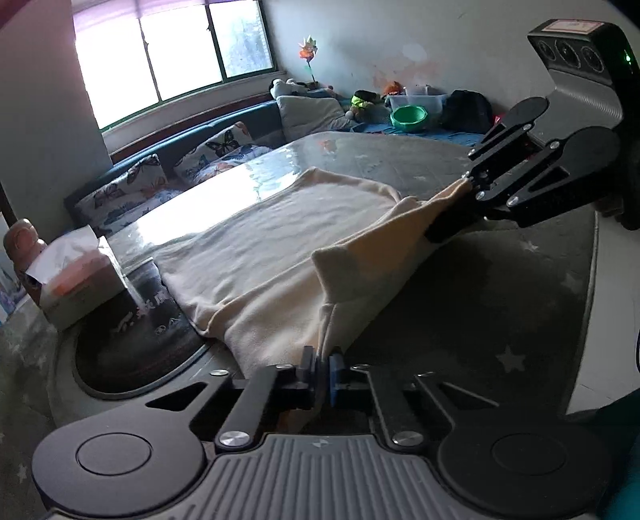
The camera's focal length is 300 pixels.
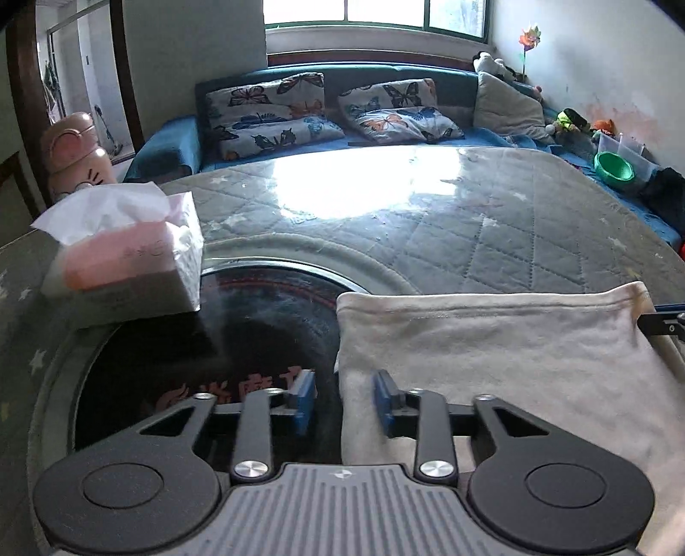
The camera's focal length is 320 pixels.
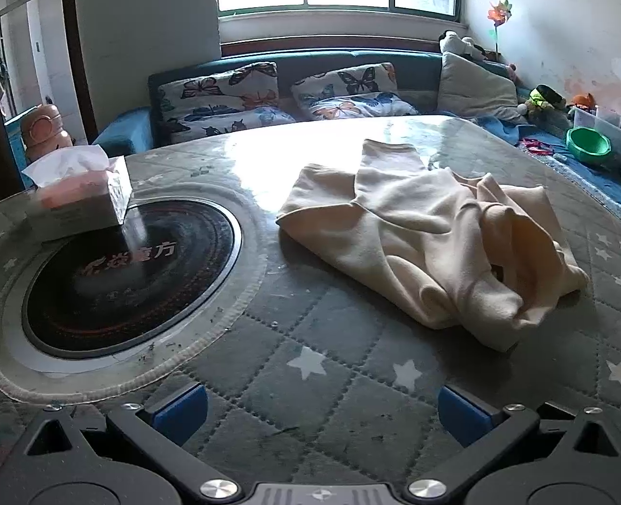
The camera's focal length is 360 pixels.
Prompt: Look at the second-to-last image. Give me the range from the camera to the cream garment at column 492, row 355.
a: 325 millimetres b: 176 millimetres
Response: b

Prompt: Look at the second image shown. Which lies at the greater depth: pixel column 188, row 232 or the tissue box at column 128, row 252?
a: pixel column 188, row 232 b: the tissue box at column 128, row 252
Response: a

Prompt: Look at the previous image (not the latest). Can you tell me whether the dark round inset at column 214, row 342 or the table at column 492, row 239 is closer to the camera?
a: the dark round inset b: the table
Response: a

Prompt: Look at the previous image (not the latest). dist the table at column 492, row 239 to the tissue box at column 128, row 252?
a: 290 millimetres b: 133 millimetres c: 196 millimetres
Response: a

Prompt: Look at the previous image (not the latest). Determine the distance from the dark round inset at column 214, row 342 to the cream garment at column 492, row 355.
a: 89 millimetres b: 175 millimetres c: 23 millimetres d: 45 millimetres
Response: b

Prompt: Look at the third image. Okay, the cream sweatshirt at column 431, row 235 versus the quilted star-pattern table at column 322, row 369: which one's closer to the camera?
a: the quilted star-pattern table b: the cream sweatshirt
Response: a

